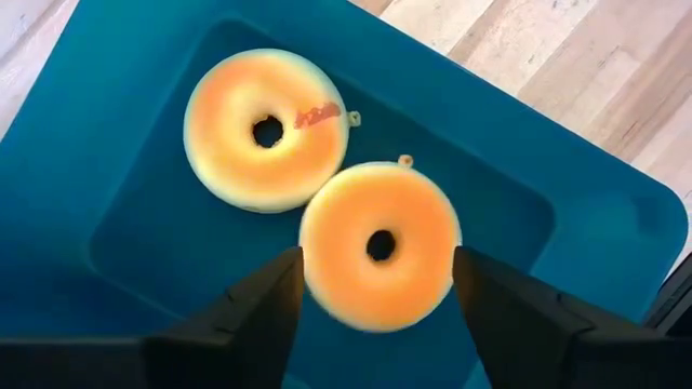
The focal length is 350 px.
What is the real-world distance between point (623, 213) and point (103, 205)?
0.880ft

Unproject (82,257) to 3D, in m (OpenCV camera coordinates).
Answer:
(-0.154, 0.035, 0.200)

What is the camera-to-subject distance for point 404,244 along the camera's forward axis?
0.176m

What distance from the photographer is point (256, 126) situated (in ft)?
0.606

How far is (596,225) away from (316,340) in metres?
0.165

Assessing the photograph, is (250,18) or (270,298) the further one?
(250,18)

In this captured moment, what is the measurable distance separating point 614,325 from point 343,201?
0.124 meters

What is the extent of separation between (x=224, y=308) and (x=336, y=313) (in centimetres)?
11.8

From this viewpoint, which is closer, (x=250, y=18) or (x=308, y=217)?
(x=308, y=217)

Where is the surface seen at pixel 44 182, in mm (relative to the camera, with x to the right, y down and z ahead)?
(-142, -7, 161)

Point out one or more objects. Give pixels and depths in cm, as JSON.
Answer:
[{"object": "blue tray", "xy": [541, 205], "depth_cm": 20.5}]

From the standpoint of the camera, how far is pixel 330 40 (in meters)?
0.180

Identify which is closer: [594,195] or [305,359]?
[594,195]

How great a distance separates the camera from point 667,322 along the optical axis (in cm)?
21.3

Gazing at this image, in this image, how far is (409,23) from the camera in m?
0.203

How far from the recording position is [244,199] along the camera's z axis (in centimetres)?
17.4

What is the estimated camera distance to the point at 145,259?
204mm

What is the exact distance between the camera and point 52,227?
0.585 feet
